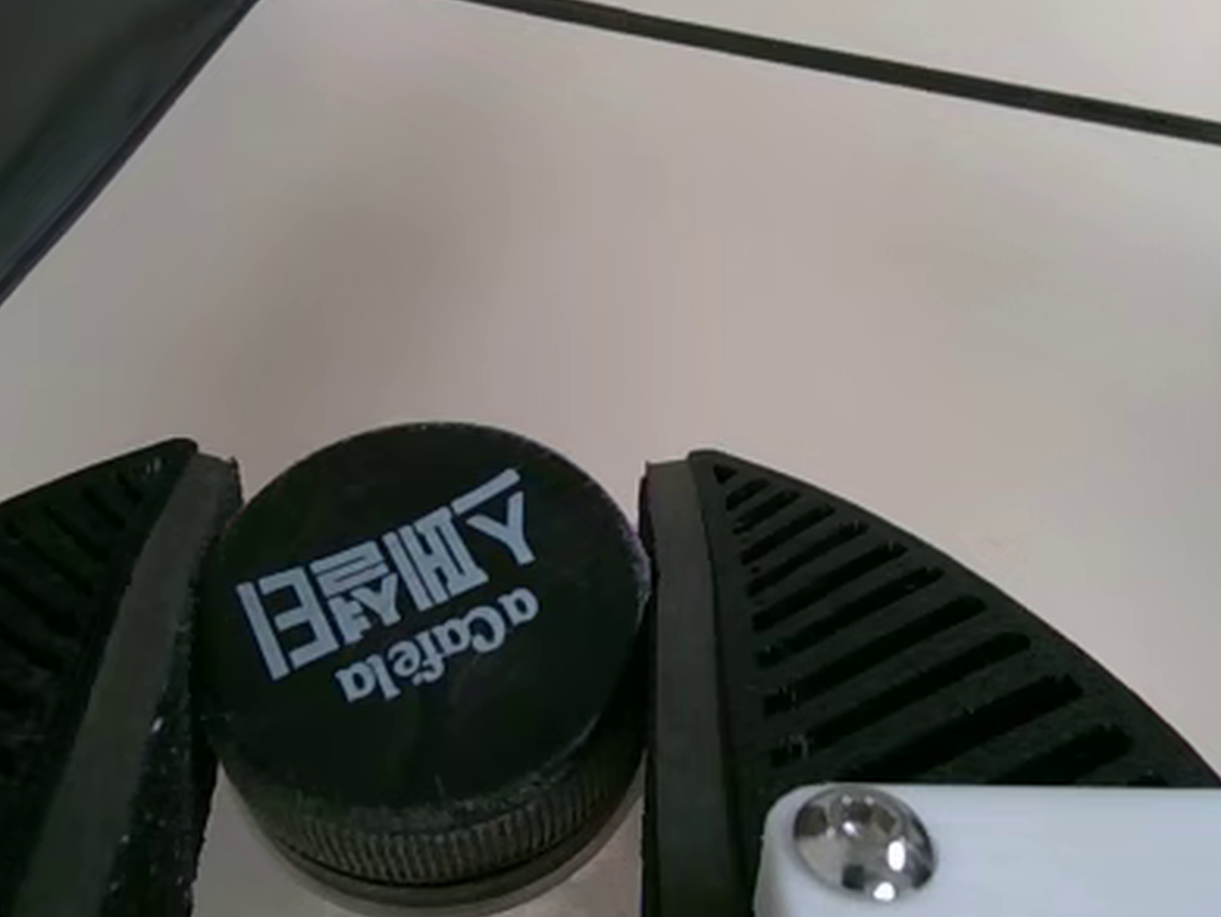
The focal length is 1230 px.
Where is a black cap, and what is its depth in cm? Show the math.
Position in the image: (424, 602)
Edge pixels: (422, 427), (422, 899)
Span in pixels = 899 - 427 = 472 px
True span: about 4.2 cm
Depth = focal length * true span / span in pixels = 1230 * 4.2 / 472 = 10.9 cm
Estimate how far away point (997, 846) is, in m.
0.067
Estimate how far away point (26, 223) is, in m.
0.432
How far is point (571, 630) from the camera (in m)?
0.104
